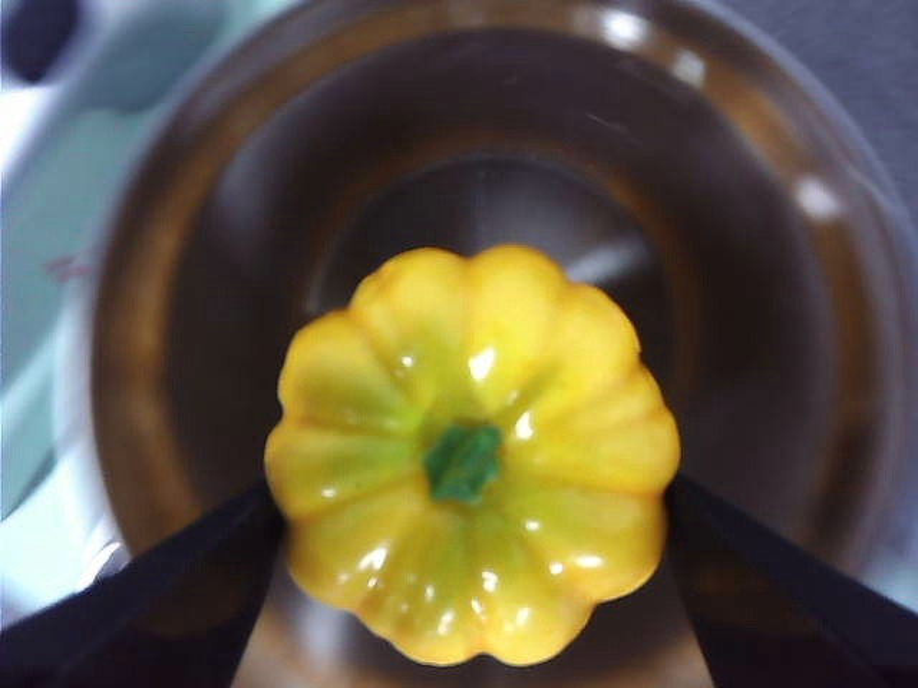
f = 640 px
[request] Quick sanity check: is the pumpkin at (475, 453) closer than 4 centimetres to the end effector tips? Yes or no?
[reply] yes
